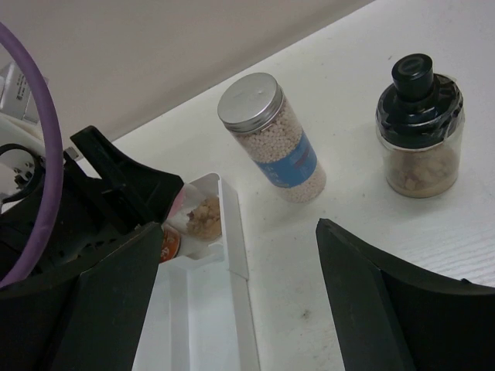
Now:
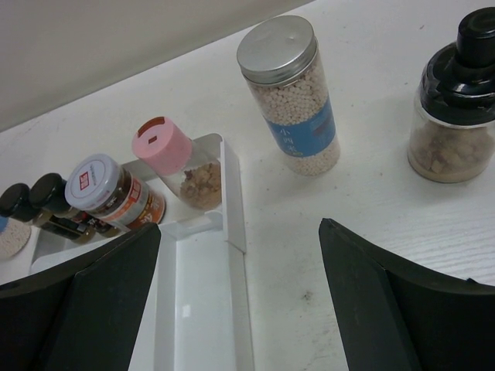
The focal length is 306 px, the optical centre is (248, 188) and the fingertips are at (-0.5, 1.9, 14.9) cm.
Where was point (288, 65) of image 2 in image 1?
[260, 114]
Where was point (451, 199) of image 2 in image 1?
[428, 212]
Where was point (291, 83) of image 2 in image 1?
[266, 128]
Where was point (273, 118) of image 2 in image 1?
[256, 158]
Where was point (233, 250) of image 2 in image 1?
[235, 277]
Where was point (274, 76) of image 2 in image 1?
[250, 125]
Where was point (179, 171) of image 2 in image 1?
[179, 212]
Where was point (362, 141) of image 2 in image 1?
[345, 167]
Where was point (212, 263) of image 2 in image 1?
[219, 291]
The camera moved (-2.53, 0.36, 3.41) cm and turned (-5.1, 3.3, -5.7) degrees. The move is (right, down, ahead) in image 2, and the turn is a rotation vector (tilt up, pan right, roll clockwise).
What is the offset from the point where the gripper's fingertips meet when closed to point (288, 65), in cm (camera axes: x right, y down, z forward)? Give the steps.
Same point in image 1: (260, 114)
Lens distortion: small
Corrected for the turn = (260, 114) rotated by (5.1, -3.3, 5.7) degrees = (251, 85)
Shift in x = 251 − 288 = -37 px
Pixels from centre = 251 − 248 = 3 px
Depth = (focal length × move right − pixels from centre × move ahead) / shift = (306 × (-2.53) − 3 × 3.41) / (-37) = (-774.18 − 10.23) / (-37) = -784.41 / (-37) = 21.2 cm
Right of the camera = (x − centre x) × depth / focal length = (288 − 248) × 21.2 / 306 = 2.8 cm
Down from the camera = (y − centre y) × depth / focal length = (65 − 188) × 21.2 / 306 = -8.5 cm
Offset = (right, down, depth) − fingertips = (2.8, -8.5, 21.2) − (-0.5, 1.9, 14.9) = (3.3, -10.4, 6.3) cm
If I closed now, would that point be between the fingertips? no
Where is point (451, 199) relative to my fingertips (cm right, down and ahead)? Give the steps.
Same point in image 1: (428, 212)
Lens distortion: small
Corrected for the turn = (428, 212) rotated by (5.1, -3.3, 5.7) degrees = (402, 201)
Shift in x = 402 − 451 = -49 px
Pixels from centre = 402 − 248 = 154 px
Depth = (focal length × move right − pixels from centre × move ahead) / shift = (306 × (-2.53) − 154 × 3.41) / (-49) = (-774.18 − 525.14) / (-49) = -1299.32 / (-49) = 26.5 cm
Right of the camera ≈ 17.8 cm
Down from the camera ≈ 1.0 cm
Offset = (right, down, depth) − fingertips = (17.8, 1.0, 26.5) − (-0.5, 1.9, 14.9) = (18.3, -0.9, 11.6) cm
If I closed now, would that point be between the fingertips? no
